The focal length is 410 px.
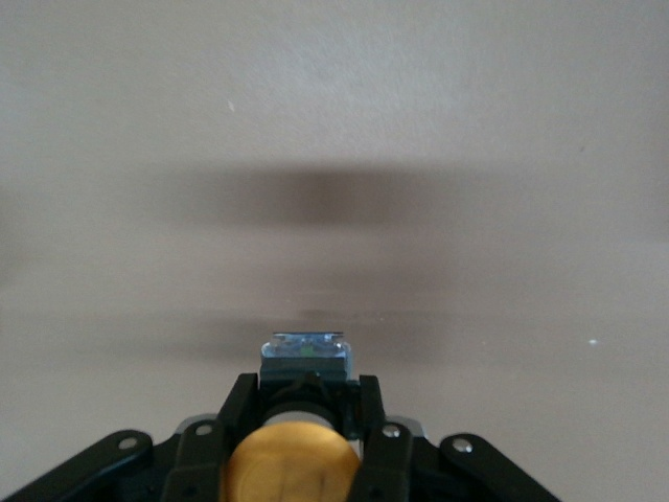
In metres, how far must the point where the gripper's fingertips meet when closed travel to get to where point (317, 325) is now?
0.064

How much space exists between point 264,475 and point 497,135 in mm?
175

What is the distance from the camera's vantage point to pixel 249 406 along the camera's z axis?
0.142m

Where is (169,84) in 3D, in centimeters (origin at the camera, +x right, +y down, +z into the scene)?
(-8.1, -8.1, 19.3)

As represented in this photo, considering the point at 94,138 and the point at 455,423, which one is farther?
the point at 455,423

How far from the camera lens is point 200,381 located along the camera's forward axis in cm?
23.7

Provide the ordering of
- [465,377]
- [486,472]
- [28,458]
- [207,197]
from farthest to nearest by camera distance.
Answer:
[28,458], [465,377], [207,197], [486,472]

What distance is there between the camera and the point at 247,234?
21.2 centimetres

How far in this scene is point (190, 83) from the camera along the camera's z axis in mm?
193

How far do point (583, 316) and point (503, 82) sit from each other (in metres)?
0.131

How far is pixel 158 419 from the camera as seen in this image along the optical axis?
24.6 cm

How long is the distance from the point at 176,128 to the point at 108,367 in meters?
0.146

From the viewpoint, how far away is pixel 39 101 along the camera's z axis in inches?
7.78

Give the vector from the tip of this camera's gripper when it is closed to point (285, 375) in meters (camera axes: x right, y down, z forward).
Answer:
(-0.008, -0.014, -0.015)

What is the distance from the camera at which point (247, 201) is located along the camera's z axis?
20.8 cm

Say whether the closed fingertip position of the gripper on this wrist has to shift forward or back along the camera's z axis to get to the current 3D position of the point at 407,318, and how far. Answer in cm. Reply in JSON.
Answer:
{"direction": "forward", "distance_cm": 5.8}

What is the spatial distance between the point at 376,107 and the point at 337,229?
63mm

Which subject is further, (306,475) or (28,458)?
(28,458)

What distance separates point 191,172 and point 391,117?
103 mm

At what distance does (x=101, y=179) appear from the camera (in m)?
0.207

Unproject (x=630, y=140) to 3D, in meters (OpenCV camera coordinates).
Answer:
(0.142, -0.054, 0.193)

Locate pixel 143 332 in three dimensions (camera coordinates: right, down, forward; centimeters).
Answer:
(-11.1, 4.5, 23.0)

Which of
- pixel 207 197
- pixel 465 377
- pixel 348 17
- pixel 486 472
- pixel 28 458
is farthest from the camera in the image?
pixel 28 458

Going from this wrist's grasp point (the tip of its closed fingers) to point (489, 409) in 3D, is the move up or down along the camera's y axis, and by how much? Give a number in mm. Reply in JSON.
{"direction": "down", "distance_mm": 32}

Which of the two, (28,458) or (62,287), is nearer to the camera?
(62,287)

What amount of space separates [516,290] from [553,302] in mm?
22

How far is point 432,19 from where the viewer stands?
18.2cm
